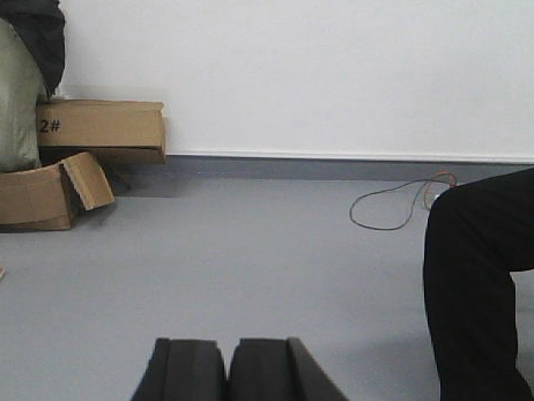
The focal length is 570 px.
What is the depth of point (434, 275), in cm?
124.5
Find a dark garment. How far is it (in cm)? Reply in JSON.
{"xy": [496, 227], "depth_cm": 116.5}
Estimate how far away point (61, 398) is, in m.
1.365
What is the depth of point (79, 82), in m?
2.420
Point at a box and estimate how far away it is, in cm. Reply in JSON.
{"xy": [118, 131], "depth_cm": 221.6}
